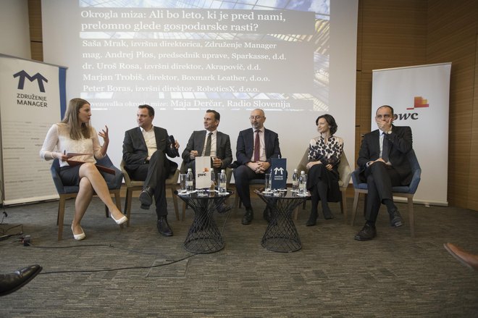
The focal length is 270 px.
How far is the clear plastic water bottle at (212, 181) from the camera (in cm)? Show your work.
Opposite edges: (213, 168), (211, 191)
True size ≈ 21.1 cm
Size in the image = √((213 - 211)² + (191 - 168)²) = 23 px
Depth = focal length × true size / size in the image = 270 × 21.1 / 23 = 247.7 cm
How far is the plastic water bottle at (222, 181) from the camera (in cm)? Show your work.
Opposite edges: (222, 169), (222, 193)
True size ≈ 22.0 cm
Size in the image = 193 - 169 = 24 px
Depth = focal length × true size / size in the image = 270 × 22.0 / 24 = 247.5 cm
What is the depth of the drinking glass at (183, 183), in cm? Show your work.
Opposite edges: (183, 173), (183, 193)
True size ≈ 18.8 cm
Size in the image = 193 - 173 = 20 px
Depth = focal length × true size / size in the image = 270 × 18.8 / 20 = 253.8 cm
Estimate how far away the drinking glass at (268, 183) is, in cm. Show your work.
Opposite edges: (268, 172), (267, 191)
True size ≈ 17.9 cm
Size in the image = √((268 - 267)² + (191 - 172)²) = 19 px
Depth = focal length × true size / size in the image = 270 × 17.9 / 19 = 254.4 cm
